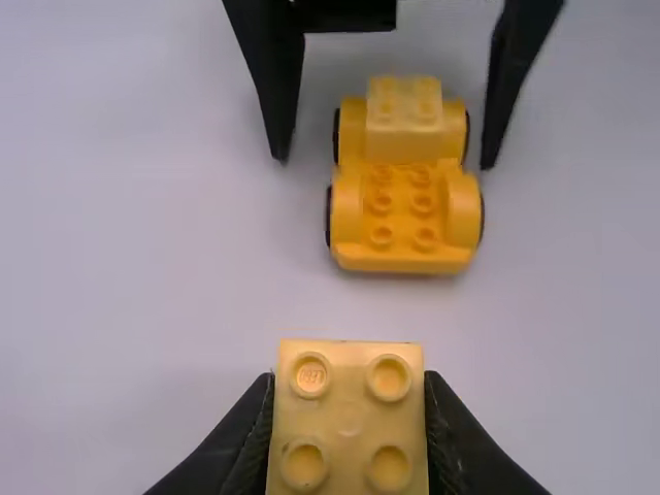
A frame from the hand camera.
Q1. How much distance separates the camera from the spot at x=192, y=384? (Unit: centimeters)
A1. I'd estimate 14.5 centimeters.

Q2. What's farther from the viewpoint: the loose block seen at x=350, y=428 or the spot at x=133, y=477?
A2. The spot at x=133, y=477, by depth.

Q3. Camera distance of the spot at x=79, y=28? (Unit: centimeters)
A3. The camera is 27.7 centimeters from the spot at x=79, y=28.

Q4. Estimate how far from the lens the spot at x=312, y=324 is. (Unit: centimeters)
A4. 15.6 centimeters or so.

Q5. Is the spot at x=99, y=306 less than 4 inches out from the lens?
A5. no

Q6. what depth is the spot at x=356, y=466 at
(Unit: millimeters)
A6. Estimated at 80 millimeters.

